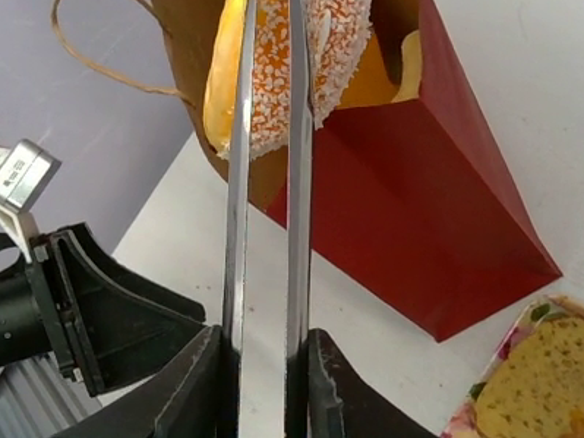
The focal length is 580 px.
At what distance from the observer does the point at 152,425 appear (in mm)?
81

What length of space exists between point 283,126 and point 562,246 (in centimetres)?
38.3

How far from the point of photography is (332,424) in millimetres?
82

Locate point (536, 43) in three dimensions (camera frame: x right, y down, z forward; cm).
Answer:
(22.4, -16.0, 54.0)

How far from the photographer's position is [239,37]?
0.146 meters

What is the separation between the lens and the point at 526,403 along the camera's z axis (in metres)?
0.398

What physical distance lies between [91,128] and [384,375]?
1.549ft

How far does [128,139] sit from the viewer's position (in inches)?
29.82

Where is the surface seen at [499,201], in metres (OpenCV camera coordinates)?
(0.121, -0.010, 0.335)

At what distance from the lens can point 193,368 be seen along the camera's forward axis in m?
0.108

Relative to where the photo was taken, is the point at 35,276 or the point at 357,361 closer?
the point at 35,276

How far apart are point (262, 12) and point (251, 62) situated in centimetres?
1.3

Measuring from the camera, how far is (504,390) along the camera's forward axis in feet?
1.345

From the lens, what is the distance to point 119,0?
68.5 centimetres

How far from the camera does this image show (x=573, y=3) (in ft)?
1.759

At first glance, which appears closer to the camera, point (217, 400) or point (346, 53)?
point (217, 400)

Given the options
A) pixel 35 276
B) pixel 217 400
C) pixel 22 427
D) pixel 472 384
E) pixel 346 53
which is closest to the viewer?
pixel 217 400

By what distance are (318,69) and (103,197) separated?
0.674 meters

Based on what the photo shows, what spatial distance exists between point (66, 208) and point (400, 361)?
1.568 ft

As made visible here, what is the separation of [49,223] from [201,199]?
202mm

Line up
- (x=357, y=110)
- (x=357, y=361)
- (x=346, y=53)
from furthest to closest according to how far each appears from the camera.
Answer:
(x=357, y=361), (x=357, y=110), (x=346, y=53)

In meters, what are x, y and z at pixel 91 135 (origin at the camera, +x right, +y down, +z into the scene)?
(-0.250, -0.103, 0.725)
